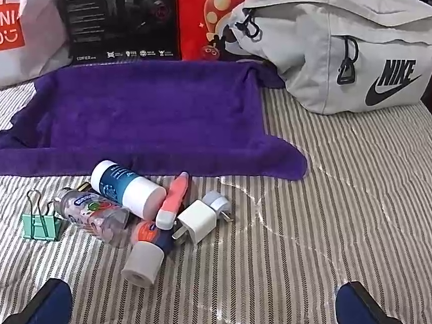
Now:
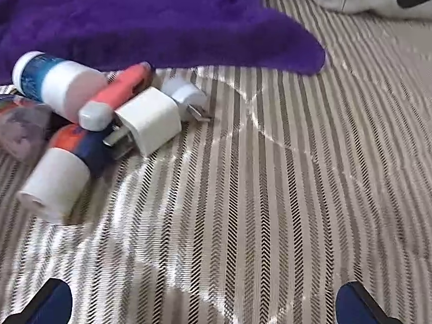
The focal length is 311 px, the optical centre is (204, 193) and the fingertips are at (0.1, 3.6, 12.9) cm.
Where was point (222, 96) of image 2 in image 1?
[239, 200]
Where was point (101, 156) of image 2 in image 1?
[170, 244]
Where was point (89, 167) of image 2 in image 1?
[164, 252]
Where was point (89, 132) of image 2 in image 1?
[161, 230]
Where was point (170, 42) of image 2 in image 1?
[204, 161]
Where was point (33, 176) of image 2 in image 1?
[130, 258]
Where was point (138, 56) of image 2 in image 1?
[179, 166]
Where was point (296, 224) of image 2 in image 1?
[287, 288]
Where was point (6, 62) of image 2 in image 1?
[75, 161]
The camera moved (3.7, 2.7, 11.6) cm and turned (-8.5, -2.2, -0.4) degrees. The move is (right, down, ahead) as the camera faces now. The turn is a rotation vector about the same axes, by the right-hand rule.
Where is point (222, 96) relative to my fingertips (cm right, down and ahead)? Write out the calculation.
In image 1: (239, 200)
Lens distortion: too large to triangulate
Depth ≈ 20.4 cm
Right of the camera ≈ 1.2 cm
Down from the camera ≈ -6.6 cm
Offset = (right, down, depth) − fingertips = (1.2, -6.6, 20.4) − (0.1, 3.6, 12.9) = (1.1, -10.2, 7.5) cm
Between the fingers? no
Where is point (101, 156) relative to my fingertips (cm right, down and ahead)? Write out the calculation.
In image 1: (170, 244)
Lens distortion: small
Corrected for the turn = (170, 244) rotated by (8.5, 2.2, 0.4) degrees = (182, 197)
Parallax in x = 182 − 101 = 81 px
Pixels from centre = 182 − 204 = -22 px
Depth = (focal length × move right − pixels from centre × move ahead) ÷ parallax = (311 × 3.7 − (-22) × 11.6) ÷ 81 = (1150.7 − (-255.2)) ÷ 81 = 1405.9 ÷ 81 = 17.4 cm
Right of the camera ≈ -6.0 cm
Down from the camera ≈ -2.1 cm
Offset = (right, down, depth) − fingertips = (-6.0, -2.1, 17.4) − (0.1, 3.6, 12.9) = (-6.1, -5.7, 4.5) cm
Between the fingers? no
